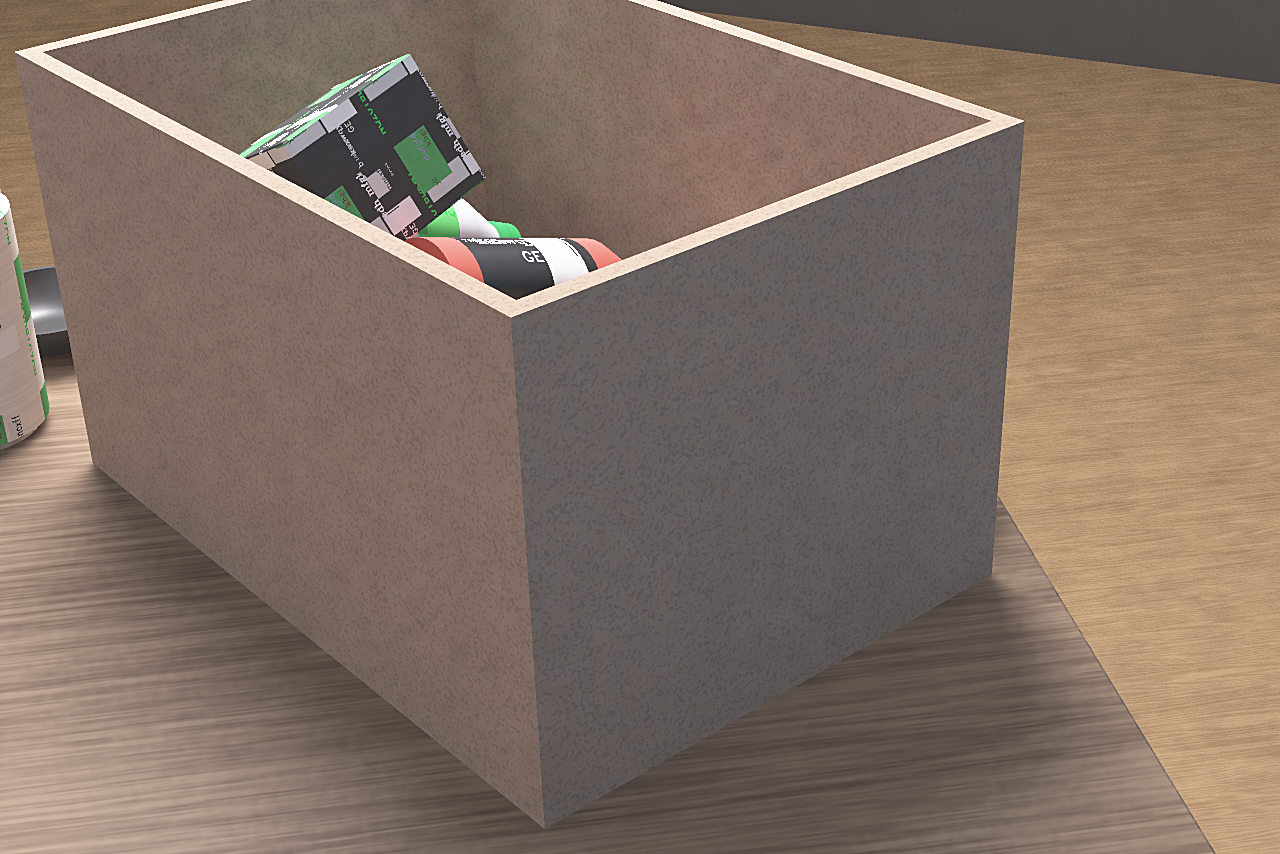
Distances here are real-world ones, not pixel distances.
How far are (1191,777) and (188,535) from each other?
1.341 metres

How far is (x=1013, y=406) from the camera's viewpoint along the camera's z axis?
267.8 centimetres

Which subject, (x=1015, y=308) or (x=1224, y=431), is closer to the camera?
(x=1224, y=431)

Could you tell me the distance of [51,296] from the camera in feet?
3.824

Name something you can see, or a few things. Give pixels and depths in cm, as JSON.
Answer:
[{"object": "box", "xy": [375, 150], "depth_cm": 82.8}]

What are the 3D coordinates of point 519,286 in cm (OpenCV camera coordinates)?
(-5.1, -5.9, 82.6)

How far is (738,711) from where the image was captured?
81.4cm

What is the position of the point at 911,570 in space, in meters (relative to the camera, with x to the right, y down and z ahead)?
(0.119, 0.063, 0.860)

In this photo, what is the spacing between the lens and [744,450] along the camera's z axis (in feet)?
2.479

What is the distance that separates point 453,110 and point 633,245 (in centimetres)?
13.8

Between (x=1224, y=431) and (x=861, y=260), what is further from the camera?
(x=1224, y=431)

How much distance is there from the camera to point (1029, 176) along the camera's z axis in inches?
133.14

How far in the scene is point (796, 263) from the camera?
2.414 feet

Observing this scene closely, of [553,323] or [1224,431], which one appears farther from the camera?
[1224,431]

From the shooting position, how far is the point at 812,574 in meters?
0.813

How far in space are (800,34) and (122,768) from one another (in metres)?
3.458

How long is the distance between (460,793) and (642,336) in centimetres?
20.9

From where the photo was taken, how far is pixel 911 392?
2.665 ft
